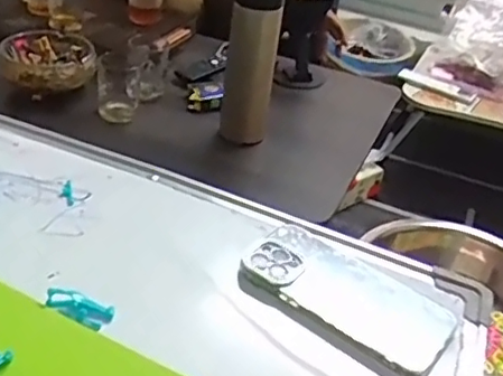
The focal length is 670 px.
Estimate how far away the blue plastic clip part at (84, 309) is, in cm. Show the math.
Edges: (46, 292), (112, 320)
True size: about 5.2 cm
Size in pixels = sqrt((112 - 46)^2 + (320 - 292)^2) = 72 px
Depth = focal length * true size / size in pixels = 670 * 5.2 / 72 = 48.4 cm
